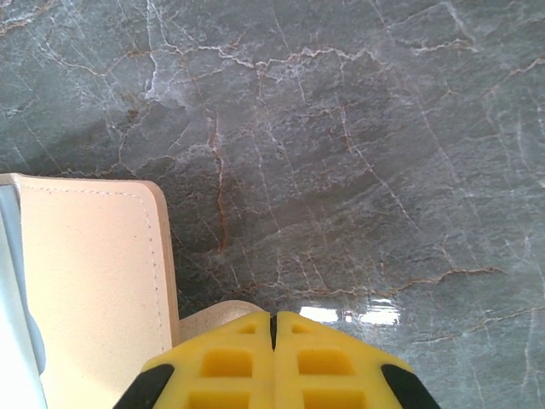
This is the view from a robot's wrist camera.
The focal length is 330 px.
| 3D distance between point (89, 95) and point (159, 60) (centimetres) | 3 |
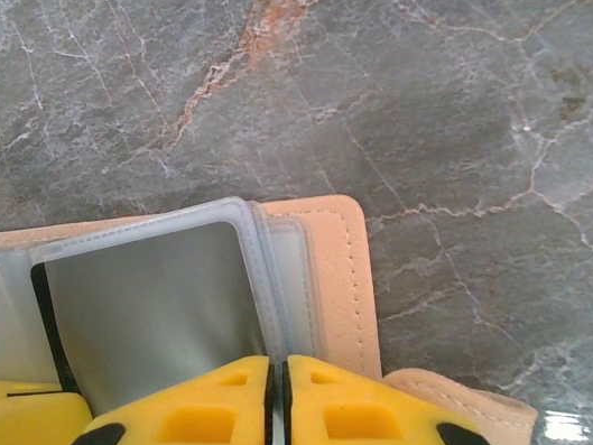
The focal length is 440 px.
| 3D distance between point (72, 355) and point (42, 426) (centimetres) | 2 |
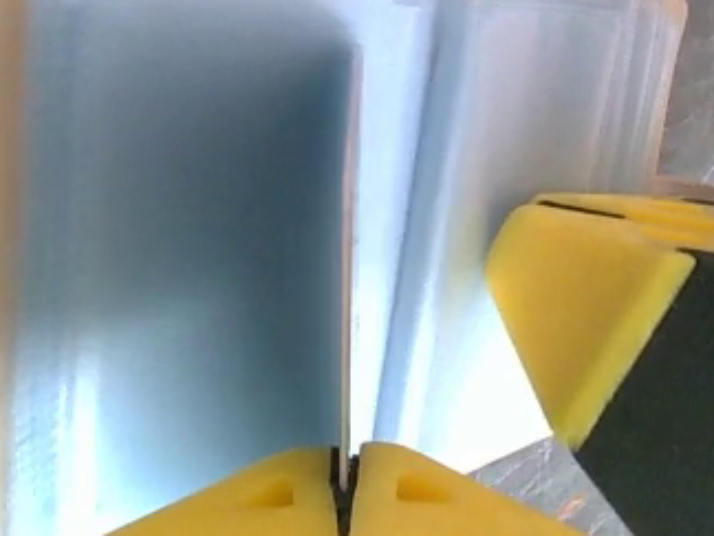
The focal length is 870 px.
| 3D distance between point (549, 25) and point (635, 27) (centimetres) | 3 |
